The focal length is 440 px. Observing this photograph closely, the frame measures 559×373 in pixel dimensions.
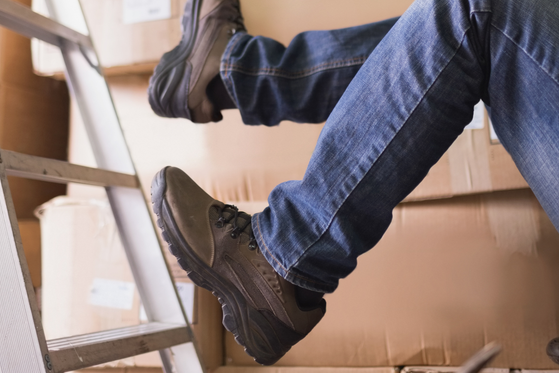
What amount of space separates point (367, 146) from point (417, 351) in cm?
60

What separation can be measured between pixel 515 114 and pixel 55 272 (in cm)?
100

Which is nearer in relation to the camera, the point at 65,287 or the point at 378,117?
the point at 378,117

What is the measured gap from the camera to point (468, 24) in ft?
1.48

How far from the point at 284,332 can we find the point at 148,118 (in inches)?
28.7

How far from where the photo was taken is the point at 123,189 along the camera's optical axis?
0.78 meters

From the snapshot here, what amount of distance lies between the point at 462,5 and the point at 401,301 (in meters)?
0.63

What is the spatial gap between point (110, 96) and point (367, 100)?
0.50 metres

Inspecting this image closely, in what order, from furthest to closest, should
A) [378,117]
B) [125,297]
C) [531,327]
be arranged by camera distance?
1. [125,297]
2. [531,327]
3. [378,117]

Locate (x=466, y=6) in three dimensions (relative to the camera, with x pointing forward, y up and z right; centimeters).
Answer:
(46, 19, 19)

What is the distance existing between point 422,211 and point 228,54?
52 centimetres

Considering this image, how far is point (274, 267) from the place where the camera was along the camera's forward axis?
0.53m

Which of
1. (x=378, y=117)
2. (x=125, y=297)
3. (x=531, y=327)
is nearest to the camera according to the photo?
(x=378, y=117)

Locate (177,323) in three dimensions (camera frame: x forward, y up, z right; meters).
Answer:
(0.74, -0.23, -0.17)

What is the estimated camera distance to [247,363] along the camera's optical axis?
1.04 meters

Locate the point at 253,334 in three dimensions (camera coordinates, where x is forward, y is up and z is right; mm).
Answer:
(594, -198, -35)

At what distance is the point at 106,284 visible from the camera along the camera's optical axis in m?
1.03

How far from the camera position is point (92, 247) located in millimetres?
1039

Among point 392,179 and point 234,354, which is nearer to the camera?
point 392,179

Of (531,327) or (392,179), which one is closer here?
(392,179)

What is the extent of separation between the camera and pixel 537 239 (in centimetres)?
86

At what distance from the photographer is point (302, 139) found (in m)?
1.02

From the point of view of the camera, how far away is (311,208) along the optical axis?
0.51 m
